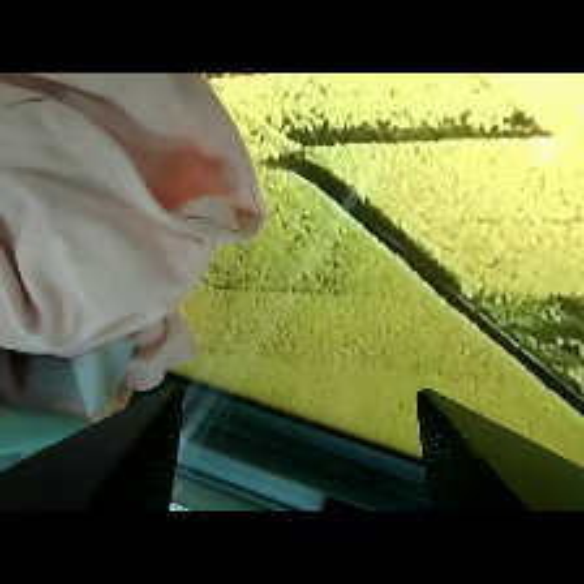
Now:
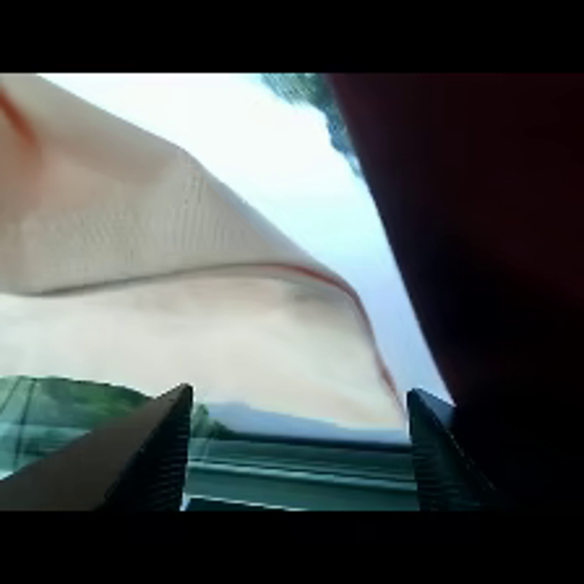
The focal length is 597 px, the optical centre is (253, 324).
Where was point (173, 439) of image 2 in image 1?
on the gripper
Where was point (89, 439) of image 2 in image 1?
on the gripper
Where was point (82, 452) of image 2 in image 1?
on the gripper
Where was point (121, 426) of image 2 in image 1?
on the gripper
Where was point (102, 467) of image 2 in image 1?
on the gripper
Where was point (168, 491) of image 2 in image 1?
on the gripper
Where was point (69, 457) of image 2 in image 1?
on the gripper
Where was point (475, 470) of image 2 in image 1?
on the gripper
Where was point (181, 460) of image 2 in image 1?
on the gripper
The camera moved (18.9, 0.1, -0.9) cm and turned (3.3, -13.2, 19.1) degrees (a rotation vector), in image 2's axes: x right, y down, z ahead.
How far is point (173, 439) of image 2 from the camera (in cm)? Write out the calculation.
In image 1: it moves with the camera, so can't triangulate
Estimated depth ≈ 14.9 cm
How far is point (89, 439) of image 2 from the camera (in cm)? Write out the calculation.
In image 1: it moves with the camera, so can't triangulate
Estimated depth ≈ 12.5 cm
